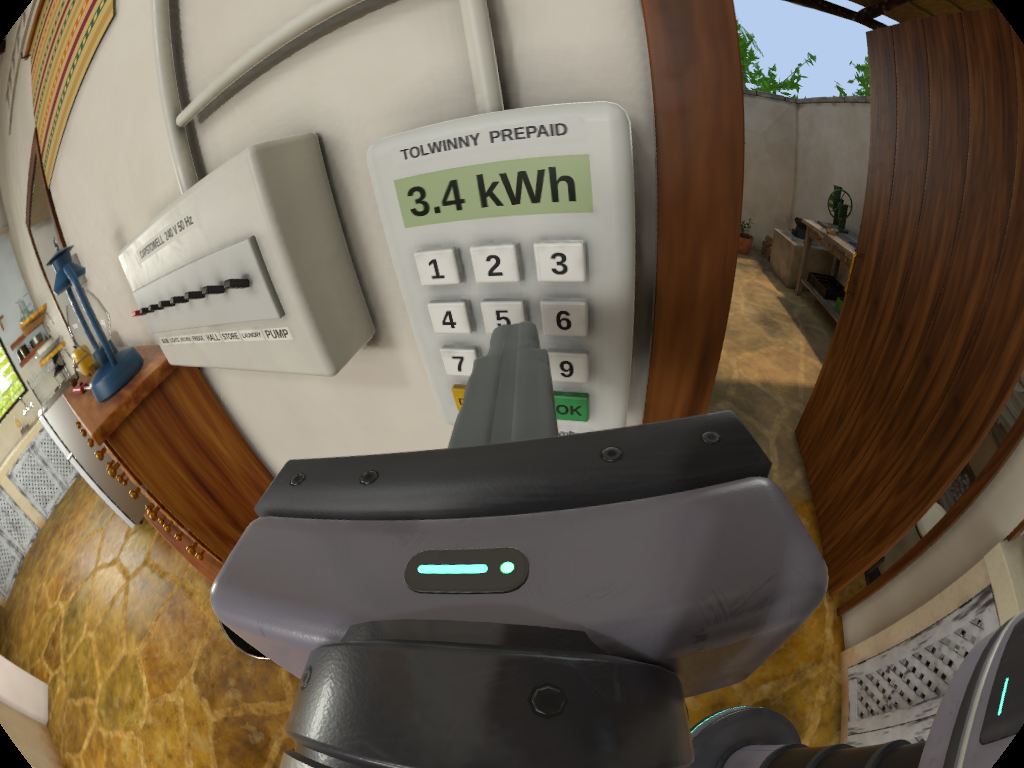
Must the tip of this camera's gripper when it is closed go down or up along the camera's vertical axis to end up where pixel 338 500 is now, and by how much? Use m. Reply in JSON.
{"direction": "down", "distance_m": 0.043}

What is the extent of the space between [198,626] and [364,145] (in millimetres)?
2308

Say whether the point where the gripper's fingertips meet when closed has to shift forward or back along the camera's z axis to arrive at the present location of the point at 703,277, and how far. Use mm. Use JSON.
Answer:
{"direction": "forward", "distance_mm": 29}

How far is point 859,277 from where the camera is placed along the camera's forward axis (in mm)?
1025

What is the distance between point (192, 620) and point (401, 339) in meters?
2.24

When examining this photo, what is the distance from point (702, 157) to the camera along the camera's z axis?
0.17 m

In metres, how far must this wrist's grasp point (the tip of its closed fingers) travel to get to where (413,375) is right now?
0.21

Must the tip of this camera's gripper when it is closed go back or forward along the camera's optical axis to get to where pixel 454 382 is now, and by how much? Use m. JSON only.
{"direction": "forward", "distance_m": 0.100}

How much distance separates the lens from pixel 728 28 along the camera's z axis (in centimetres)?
11.0

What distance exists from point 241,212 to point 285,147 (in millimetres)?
57

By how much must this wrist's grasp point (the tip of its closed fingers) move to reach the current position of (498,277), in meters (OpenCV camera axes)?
(-0.011, -0.043, 0.025)

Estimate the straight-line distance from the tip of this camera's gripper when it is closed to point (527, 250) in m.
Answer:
0.06

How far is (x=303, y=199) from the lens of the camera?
0.23 metres

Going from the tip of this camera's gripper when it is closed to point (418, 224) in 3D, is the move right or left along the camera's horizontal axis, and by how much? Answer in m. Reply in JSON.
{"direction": "left", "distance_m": 0.060}

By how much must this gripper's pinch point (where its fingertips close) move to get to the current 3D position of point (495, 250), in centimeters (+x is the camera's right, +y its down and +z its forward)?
(-1.2, -5.6, 1.5)

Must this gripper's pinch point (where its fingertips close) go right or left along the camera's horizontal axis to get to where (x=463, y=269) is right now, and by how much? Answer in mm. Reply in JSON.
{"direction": "left", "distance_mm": 33}

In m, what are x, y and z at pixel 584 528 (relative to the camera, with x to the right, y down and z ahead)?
(0.011, 0.022, 0.053)

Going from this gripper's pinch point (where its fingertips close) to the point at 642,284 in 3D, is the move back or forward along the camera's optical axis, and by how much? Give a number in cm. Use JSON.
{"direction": "forward", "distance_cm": 6.1}

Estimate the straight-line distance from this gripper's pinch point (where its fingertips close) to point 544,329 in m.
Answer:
0.05

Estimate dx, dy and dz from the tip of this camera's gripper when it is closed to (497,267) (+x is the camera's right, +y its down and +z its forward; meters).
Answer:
(-0.011, -0.048, 0.021)
